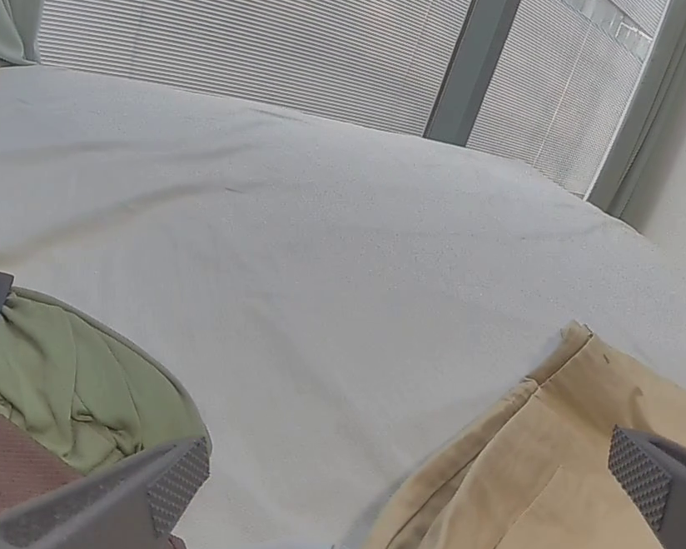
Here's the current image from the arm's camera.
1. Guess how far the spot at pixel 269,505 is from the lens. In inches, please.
8.7 inches.
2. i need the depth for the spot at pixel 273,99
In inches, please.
47.0 inches.
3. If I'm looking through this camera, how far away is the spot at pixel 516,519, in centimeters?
21.4 centimeters.
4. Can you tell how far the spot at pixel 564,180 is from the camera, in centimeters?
180.5 centimeters.
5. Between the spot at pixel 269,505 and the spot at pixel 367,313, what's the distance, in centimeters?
20.8 centimeters.
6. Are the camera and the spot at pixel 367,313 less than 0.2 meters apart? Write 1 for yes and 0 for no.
0
